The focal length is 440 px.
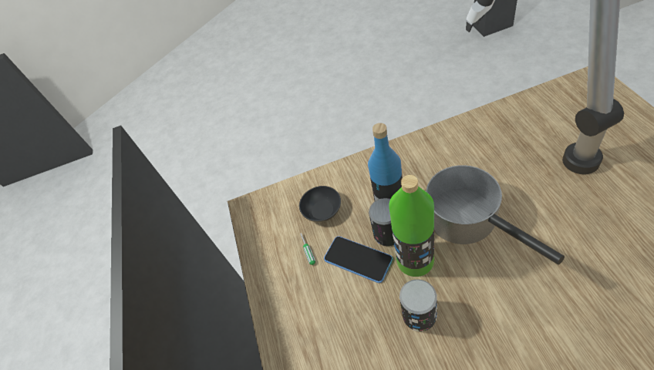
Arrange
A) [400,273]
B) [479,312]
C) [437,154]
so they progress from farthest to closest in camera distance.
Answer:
[437,154] > [400,273] > [479,312]

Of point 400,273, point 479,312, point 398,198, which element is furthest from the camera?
point 400,273

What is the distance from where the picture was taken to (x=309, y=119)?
102.65 inches

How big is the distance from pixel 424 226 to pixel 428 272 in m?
0.213

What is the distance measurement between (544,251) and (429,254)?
0.744 feet

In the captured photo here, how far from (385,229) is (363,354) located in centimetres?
27.9

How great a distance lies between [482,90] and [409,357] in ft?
6.347

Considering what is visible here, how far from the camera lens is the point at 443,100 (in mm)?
2491

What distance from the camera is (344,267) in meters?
1.063

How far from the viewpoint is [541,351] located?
0.878 metres

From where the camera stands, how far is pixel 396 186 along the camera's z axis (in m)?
1.023

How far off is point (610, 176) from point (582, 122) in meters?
0.187

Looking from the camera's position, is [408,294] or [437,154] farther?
[437,154]

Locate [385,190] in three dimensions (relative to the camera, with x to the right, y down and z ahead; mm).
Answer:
(138, 12, 1025)

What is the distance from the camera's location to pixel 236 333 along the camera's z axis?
4.226ft

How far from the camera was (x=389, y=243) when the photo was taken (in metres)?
1.068

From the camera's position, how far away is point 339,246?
1102 mm

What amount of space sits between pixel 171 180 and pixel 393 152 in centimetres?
186.4

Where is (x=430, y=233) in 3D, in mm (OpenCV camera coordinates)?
(213, 101, 900)

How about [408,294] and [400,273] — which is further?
[400,273]

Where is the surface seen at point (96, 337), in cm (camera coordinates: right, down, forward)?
(-105.8, 69.8, 200.5)

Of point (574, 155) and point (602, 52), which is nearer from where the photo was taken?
point (602, 52)

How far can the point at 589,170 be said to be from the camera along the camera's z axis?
108.4 cm
